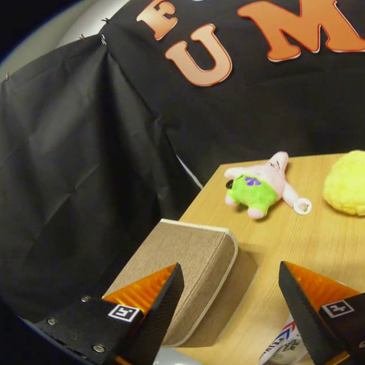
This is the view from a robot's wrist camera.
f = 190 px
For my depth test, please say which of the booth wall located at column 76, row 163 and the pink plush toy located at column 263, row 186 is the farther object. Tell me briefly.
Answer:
Looks like the booth wall.
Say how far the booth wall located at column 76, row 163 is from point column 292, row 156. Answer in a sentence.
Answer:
They're about 40.9 inches apart.
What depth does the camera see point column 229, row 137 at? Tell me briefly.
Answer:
Close to 36.2 inches.
